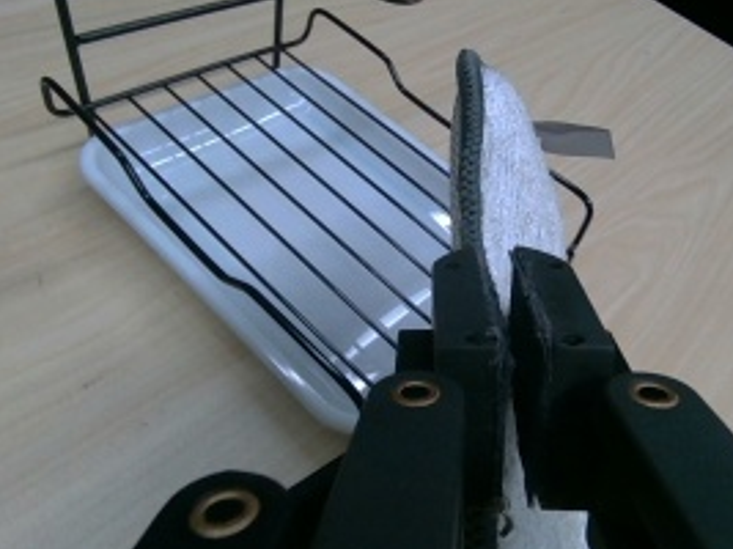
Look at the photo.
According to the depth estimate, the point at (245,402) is 23.7 cm from the camera.
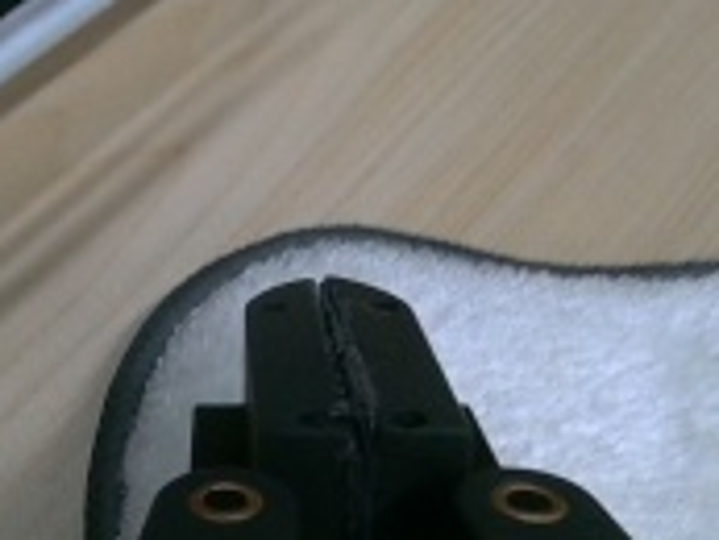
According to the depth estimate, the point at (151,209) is 15.5 cm from the camera.
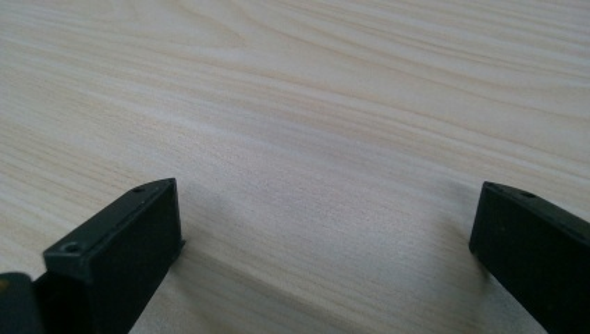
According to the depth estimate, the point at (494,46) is 14.0 cm from the camera.
